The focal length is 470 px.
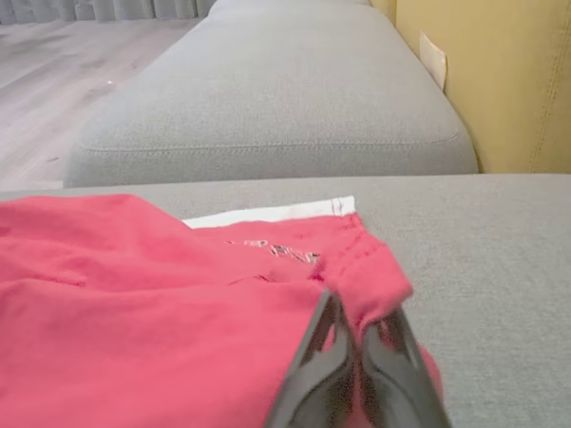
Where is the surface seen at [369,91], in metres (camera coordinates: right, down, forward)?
(0.125, -0.182, 0.704)

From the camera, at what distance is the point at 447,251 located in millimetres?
307

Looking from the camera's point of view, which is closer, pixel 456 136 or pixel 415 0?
pixel 456 136

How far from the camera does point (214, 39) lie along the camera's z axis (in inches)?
40.79

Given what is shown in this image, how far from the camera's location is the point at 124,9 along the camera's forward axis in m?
3.644

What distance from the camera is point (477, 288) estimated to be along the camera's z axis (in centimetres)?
27.0

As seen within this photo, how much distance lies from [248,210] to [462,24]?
59.1cm

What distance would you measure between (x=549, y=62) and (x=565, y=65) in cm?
1.9

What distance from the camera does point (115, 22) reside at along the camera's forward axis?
140.25 inches

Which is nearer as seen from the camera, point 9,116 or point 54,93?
point 9,116

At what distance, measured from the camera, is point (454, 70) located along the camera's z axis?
0.796 m

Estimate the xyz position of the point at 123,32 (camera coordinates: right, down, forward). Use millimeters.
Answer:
(-1003, -1138, 3222)

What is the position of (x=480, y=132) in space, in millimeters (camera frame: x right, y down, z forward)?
(278, -118, 650)

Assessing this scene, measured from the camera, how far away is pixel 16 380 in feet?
0.585

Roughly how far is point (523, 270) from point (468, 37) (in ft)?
1.835

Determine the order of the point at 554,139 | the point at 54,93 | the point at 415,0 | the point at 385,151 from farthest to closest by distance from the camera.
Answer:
the point at 54,93 > the point at 415,0 > the point at 385,151 > the point at 554,139

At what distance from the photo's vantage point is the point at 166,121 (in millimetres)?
656

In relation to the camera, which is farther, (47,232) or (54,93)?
(54,93)

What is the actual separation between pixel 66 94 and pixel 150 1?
185.3cm

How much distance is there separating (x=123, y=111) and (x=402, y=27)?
92.9 cm

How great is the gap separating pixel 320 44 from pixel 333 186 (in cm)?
61.8

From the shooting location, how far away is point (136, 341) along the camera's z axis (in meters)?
0.169

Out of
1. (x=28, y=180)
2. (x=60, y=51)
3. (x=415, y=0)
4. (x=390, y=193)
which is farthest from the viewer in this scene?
(x=60, y=51)
